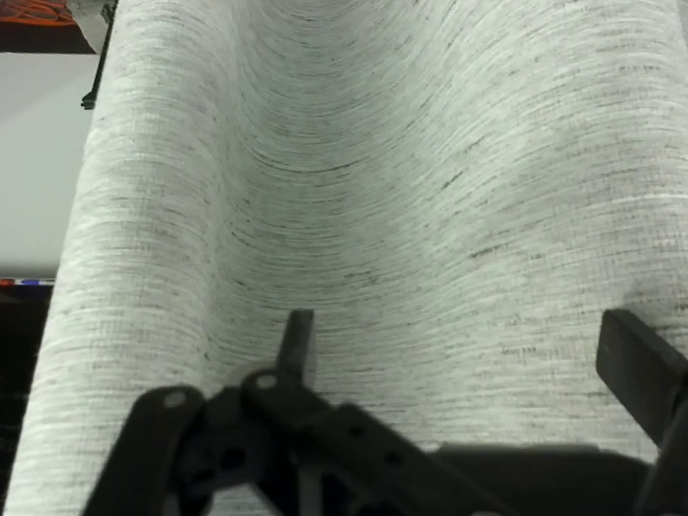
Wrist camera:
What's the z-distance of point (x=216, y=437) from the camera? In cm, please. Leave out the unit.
11.1

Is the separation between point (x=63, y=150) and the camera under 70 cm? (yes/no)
no

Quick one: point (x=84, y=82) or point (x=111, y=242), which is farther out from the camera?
point (x=84, y=82)

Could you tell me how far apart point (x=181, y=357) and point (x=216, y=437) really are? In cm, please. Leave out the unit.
9.2

